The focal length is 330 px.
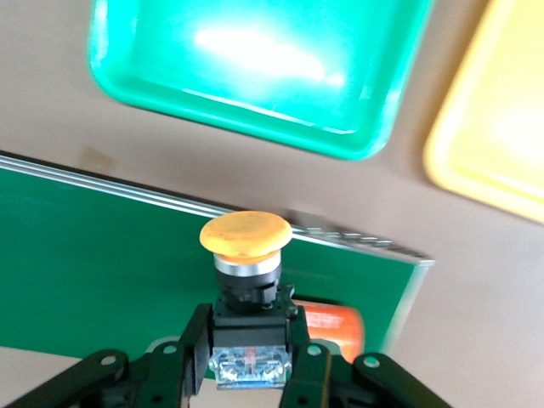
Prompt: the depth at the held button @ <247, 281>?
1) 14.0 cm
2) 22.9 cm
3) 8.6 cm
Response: 1)

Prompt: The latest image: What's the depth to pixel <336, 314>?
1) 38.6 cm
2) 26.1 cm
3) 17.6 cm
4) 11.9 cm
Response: 2)

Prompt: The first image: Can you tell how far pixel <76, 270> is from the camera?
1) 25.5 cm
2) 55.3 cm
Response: 1)

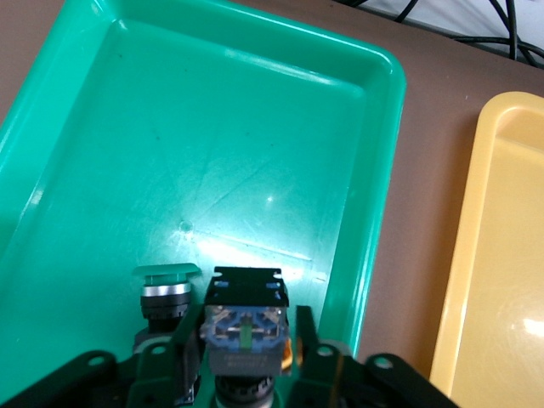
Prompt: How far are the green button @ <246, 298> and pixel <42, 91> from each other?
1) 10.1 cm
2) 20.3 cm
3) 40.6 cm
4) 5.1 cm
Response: 2)

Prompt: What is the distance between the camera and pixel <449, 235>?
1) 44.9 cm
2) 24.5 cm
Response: 2)

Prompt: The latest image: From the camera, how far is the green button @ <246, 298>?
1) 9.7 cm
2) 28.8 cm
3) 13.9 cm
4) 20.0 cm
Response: 3)

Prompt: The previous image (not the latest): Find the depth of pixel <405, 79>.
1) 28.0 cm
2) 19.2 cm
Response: 1)

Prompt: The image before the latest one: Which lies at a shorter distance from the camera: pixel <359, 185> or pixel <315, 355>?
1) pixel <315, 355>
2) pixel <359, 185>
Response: 1)

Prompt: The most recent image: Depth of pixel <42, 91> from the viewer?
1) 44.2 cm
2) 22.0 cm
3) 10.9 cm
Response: 2)

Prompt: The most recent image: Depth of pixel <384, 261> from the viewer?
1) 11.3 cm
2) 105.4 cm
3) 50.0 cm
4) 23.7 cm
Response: 4)

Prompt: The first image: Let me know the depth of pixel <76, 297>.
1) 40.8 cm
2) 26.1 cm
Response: 2)

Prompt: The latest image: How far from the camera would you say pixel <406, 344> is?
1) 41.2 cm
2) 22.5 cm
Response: 2)

